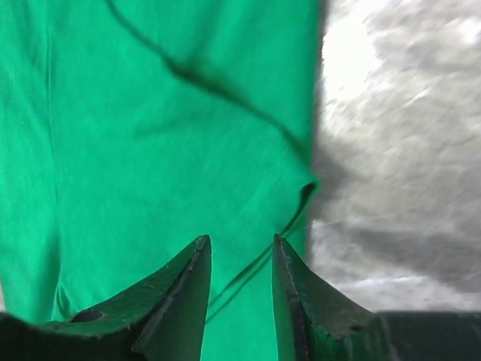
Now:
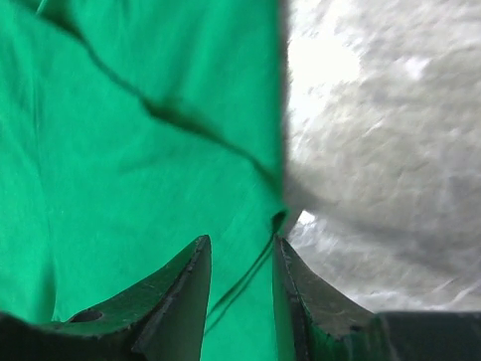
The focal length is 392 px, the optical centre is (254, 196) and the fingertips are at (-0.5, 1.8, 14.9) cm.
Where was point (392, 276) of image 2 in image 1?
[424, 260]
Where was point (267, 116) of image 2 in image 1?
[302, 79]
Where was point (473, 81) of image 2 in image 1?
out of view
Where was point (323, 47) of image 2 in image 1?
[367, 6]
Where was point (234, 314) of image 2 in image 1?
[249, 293]
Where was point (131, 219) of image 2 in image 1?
[145, 188]
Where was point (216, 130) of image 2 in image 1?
[243, 94]
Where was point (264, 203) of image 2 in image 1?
[292, 174]
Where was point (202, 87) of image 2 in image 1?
[231, 45]
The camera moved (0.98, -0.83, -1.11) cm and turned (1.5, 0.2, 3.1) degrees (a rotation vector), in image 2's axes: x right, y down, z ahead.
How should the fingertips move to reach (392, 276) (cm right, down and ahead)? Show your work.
Match in image 1: (424, 260)
Lens distortion: small
Without the rotation = (424, 260) rotated by (-1.5, -0.2, -3.1) degrees = (427, 261)
Disparity in x = 427 - 392 = 35 px
Pixels from centre = 427 - 254 = 173 px
Depth = (focal length * move right - pixels from centre * move ahead) / disparity = (392 * 0.98 - 173 * (-1.11)) / 35 = (384.16 - (-192.03)) / 35 = 576.19 / 35 = 16.5 cm
Right of the camera = (x - centre x) * depth / focal length = (392 - 254) * 16.5 / 392 = 5.8 cm
Down from the camera = (y - centre y) * depth / focal length = (276 - 196) * 16.5 / 392 = 3.4 cm
Offset = (right, down, depth) - fingertips = (5.8, 3.4, 16.5) - (-0.5, 1.8, 14.9) = (6.3, 1.6, 1.6) cm
Between the fingers? no
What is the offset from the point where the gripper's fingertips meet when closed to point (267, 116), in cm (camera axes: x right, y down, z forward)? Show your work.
Match in image 1: (302, 79)
Lens distortion: small
Without the rotation = (302, 79) rotated by (-1.5, -0.2, -3.1) degrees = (294, 88)
Disparity in y = 88 - 116 = -28 px
Pixels from centre = 88 - 196 = -108 px
Depth = (focal length * move down - pixels from centre * move ahead) / disparity = (392 * (-0.83) - (-108) * (-1.11)) / (-28) = (-325.36 - 119.88) / (-28) = -445.24 / (-28) = 15.9 cm
Right of the camera = (x - centre x) * depth / focal length = (267 - 254) * 15.9 / 392 = 0.5 cm
Down from the camera = (y - centre y) * depth / focal length = (116 - 196) * 15.9 / 392 = -3.2 cm
Offset = (right, down, depth) - fingertips = (0.5, -3.2, 15.9) - (-0.5, 1.8, 14.9) = (1.0, -5.0, 1.0) cm
Between the fingers? no
